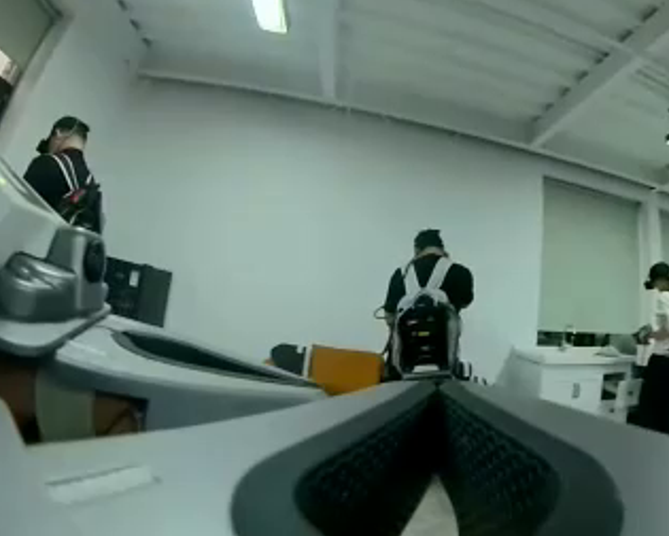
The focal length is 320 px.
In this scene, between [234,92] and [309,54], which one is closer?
[309,54]

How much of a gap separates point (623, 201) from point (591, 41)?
7.792ft

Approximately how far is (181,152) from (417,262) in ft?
7.619

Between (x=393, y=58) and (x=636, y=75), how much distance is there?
6.148ft

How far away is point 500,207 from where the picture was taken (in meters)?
2.616

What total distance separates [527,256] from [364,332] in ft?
5.323

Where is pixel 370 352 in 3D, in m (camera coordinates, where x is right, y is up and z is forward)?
(0.251, -0.629, 2.411)

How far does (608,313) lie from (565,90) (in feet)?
7.851

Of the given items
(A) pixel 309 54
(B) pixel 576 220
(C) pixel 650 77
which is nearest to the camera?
(C) pixel 650 77

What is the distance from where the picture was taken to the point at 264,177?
2735 millimetres

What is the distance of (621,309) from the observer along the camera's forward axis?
259.0 centimetres

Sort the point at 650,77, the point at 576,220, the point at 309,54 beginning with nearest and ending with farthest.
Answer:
the point at 650,77, the point at 309,54, the point at 576,220

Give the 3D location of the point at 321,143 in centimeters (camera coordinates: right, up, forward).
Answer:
(-14.6, 107.4, 274.3)

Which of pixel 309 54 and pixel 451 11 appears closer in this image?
pixel 451 11

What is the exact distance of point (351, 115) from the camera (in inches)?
108.53

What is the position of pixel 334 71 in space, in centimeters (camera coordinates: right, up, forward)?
(-7.2, 149.6, 225.3)

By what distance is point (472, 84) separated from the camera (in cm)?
214.4

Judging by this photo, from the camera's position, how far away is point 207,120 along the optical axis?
2811 mm

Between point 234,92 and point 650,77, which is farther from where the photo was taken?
point 234,92

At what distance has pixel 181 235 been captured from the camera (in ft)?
8.911

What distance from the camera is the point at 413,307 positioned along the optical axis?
5.136 feet

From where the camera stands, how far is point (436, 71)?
7.014 ft

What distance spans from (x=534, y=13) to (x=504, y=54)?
42.5 cm
